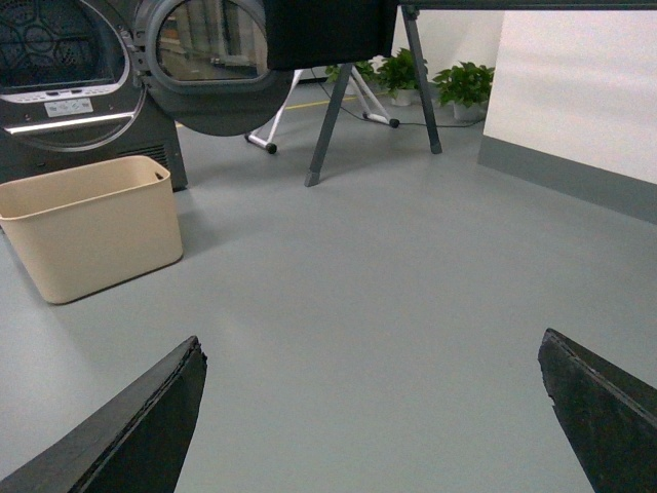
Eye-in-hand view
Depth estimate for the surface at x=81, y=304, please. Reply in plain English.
95.4 cm, roughly.
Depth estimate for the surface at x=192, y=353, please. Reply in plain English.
9.2 cm, roughly.
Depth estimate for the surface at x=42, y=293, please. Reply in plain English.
93.9 cm, roughly.
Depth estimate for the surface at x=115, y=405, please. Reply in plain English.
7.5 cm, roughly.
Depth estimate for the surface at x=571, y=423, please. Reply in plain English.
8.7 cm, roughly.
